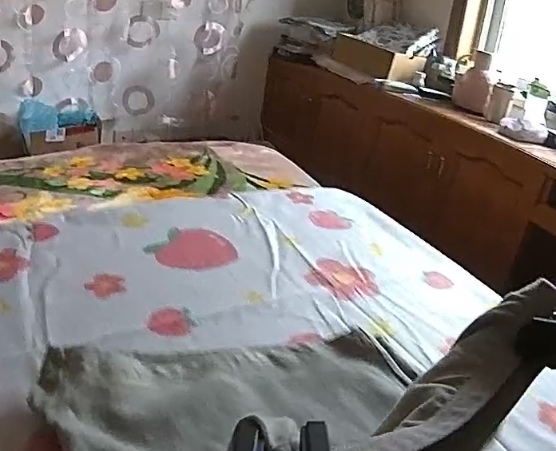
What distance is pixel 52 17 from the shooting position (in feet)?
5.737

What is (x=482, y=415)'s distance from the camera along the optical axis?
6.55 inches

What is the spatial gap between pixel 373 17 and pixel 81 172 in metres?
1.523

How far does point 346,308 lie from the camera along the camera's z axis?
15.43 inches

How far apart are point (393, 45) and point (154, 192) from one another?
48.51 inches

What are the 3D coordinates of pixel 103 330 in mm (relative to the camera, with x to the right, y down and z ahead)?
(-122, 70, 322)

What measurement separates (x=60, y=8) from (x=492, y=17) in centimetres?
179.8

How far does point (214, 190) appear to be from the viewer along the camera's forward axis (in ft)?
4.298

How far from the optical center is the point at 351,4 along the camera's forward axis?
2375 millimetres

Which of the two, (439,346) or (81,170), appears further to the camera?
(81,170)

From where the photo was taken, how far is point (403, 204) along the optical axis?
1.764 metres

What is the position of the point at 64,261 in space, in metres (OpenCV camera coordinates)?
(-0.184, 0.026, 0.394)

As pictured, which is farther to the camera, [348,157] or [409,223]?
[348,157]

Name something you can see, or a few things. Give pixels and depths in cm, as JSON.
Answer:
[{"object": "cardboard box", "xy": [62, 136], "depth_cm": 179.5}, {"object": "flowered bed sheet", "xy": [210, 228], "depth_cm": 48.7}, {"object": "low wooden cabinet", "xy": [410, 156], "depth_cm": 170.5}]

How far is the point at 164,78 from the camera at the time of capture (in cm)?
209.7

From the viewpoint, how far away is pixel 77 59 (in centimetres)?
189.0

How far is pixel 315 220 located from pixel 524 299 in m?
0.360

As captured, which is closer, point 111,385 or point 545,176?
point 111,385
